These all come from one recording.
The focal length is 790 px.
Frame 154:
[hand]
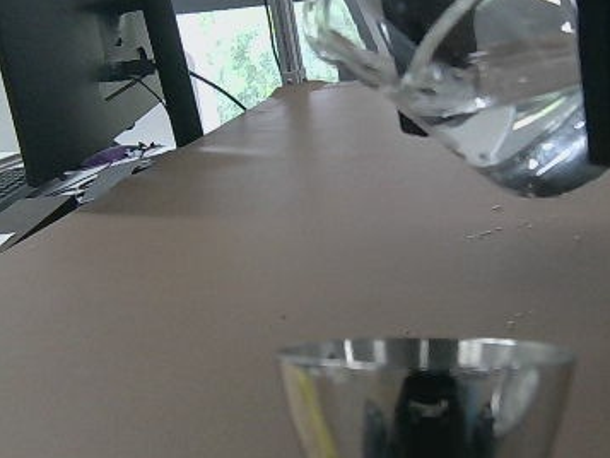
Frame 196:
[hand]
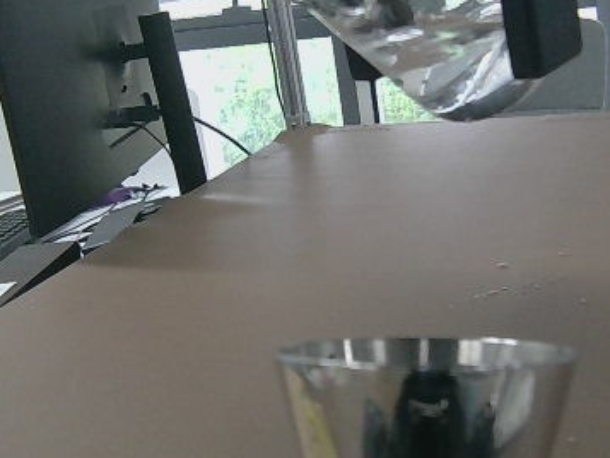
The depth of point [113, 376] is 607mm.
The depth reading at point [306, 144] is 1250mm.
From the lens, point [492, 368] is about 112mm away.
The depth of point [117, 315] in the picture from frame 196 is 721mm.
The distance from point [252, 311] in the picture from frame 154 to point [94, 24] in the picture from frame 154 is 592mm.
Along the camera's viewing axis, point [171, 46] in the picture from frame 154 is 1074mm out.
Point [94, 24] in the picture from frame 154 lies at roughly 1025mm from the camera.
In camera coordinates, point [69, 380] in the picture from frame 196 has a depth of 616mm.
